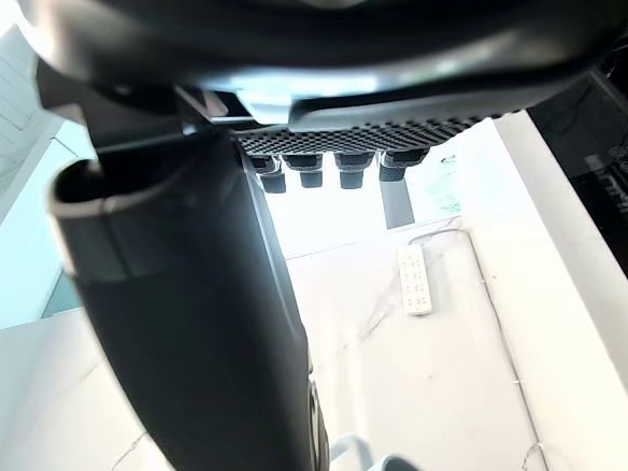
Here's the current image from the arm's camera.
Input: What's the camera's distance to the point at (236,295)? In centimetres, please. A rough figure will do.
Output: 5 cm or so.
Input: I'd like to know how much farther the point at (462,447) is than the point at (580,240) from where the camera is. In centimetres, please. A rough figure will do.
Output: The point at (462,447) sits 37 cm further back.
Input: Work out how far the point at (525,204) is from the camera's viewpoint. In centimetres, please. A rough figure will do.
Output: The camera is 37 cm from the point at (525,204).
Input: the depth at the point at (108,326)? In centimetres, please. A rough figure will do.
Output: Roughly 5 cm.
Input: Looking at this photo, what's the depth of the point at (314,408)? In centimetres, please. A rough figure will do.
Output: About 9 cm from the camera.
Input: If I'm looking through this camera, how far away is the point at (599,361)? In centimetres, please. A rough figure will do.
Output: The point at (599,361) sits about 27 cm away.
